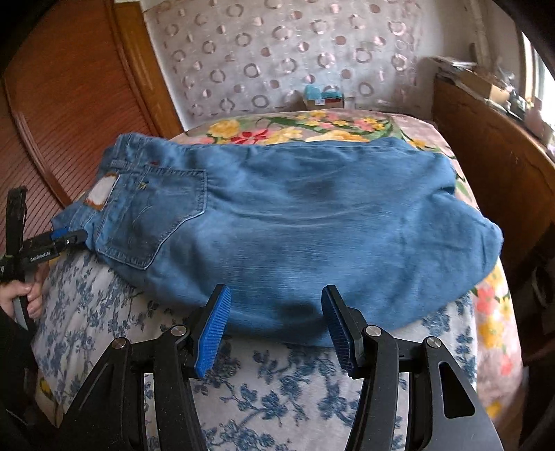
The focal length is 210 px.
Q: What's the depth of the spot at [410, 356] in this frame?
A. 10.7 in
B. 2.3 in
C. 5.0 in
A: B. 2.3 in
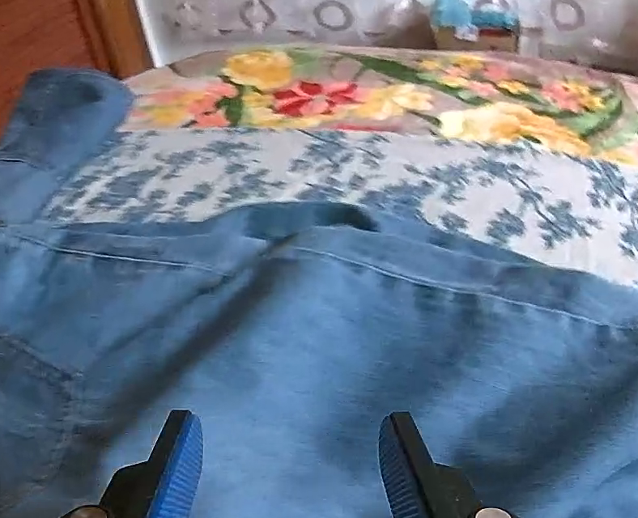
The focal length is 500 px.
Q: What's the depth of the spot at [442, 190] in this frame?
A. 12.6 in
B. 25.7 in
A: A. 12.6 in
